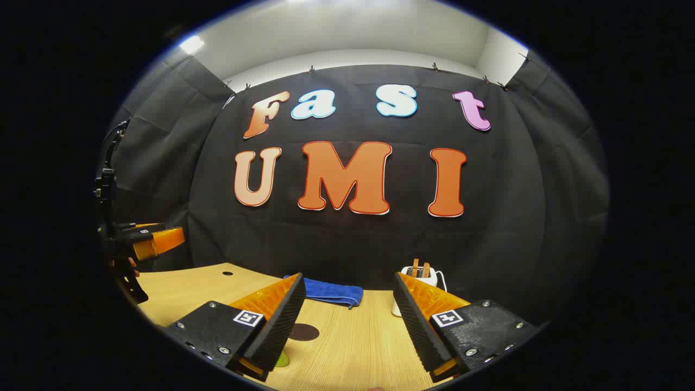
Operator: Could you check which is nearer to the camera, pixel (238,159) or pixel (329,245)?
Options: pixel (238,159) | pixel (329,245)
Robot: pixel (329,245)
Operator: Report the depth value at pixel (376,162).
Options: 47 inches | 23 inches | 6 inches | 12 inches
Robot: 23 inches
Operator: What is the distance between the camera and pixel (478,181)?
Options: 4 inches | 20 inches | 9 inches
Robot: 20 inches
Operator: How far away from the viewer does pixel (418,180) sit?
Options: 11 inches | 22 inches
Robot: 22 inches
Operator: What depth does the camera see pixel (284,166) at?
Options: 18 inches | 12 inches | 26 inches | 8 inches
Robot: 26 inches
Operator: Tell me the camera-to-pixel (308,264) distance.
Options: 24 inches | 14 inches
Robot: 24 inches
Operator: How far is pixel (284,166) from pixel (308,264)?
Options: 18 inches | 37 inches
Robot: 18 inches
